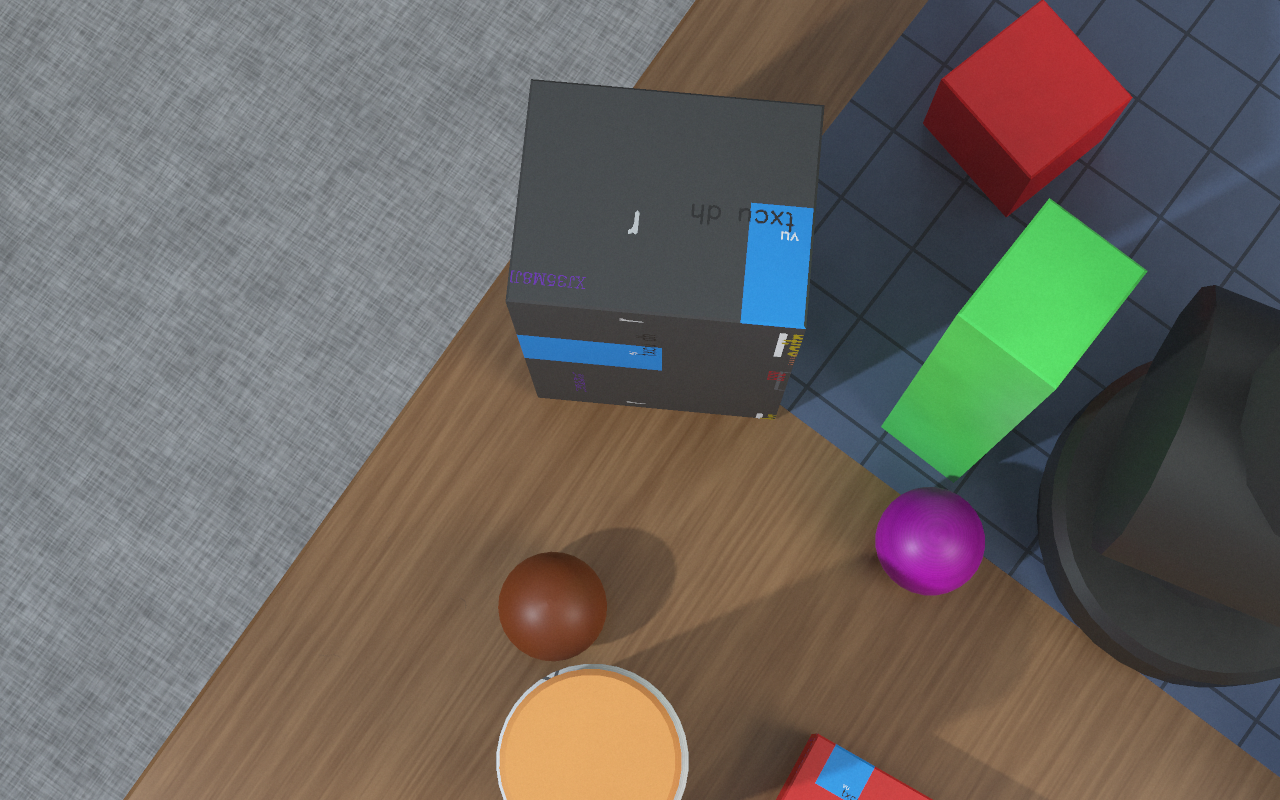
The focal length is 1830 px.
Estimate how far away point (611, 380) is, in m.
0.659
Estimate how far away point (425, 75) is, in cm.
159.0
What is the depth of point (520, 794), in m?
0.560
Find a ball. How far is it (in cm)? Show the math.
Pixel: (930, 541)
Edge pixels: (875, 541), (984, 541)
Size in pixels = 984 - 875 = 109 px
Actual size ~ 3.9 cm
Depth = focal length * actual size / size in pixels = 1830 * 3.9 / 109 = 65.5 cm
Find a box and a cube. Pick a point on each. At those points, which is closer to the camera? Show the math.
Box: at (663, 246), depth ~ 55.8 cm
Cube: at (1025, 107), depth ~ 67.4 cm
Depths: 55.8 < 67.4
Closer: box
